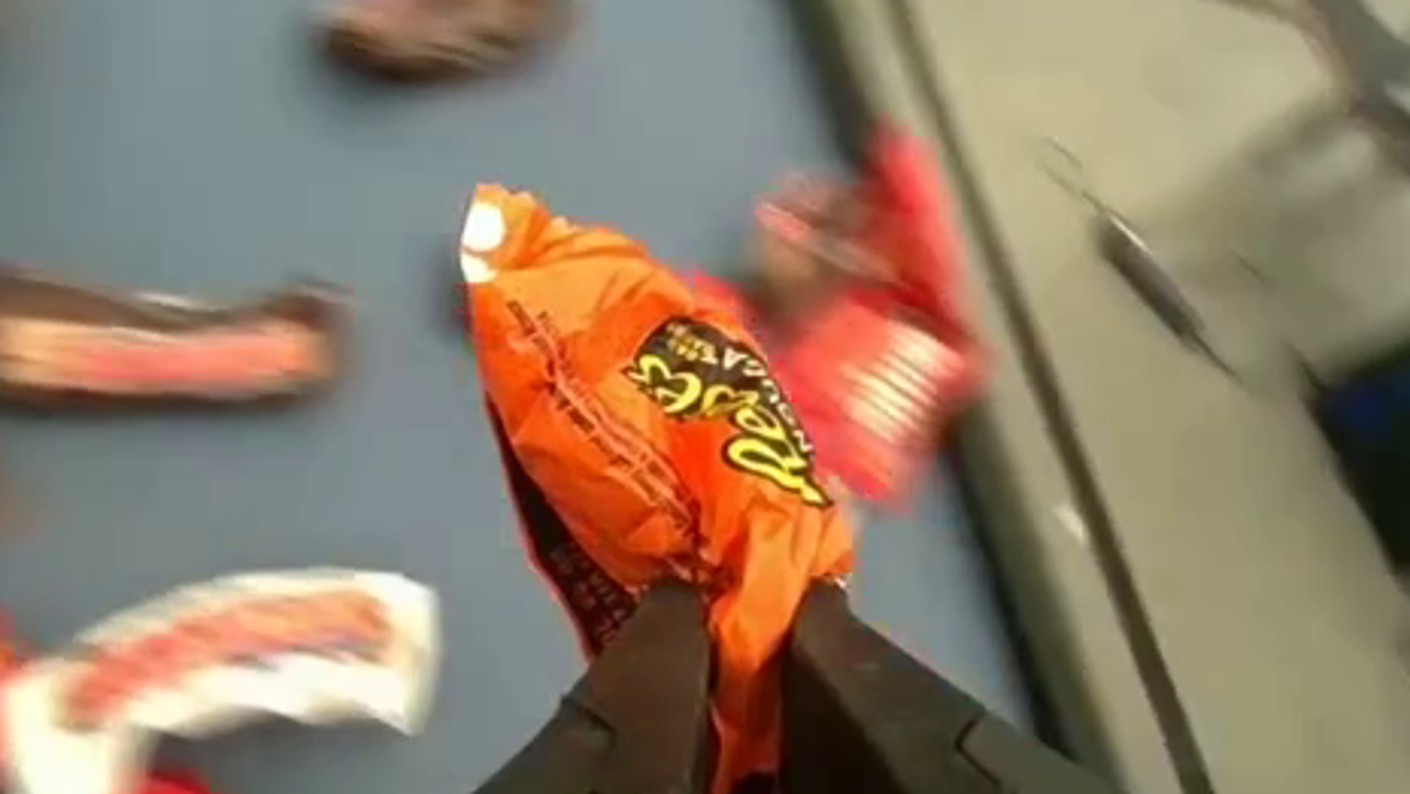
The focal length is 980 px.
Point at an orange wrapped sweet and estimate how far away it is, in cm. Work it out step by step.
Position in the image: (638, 425)
Opposite edges: (535, 565), (796, 418)
Span in pixels = √((796 − 535)² + (565 − 418)²) = 300 px
Real span ≈ 3.4 cm
Depth = focal length × real span ÷ span in pixels = 980 × 3.4 ÷ 300 = 11.1 cm
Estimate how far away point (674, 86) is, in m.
0.408
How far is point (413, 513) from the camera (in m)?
0.292
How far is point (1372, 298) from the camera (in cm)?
241.5
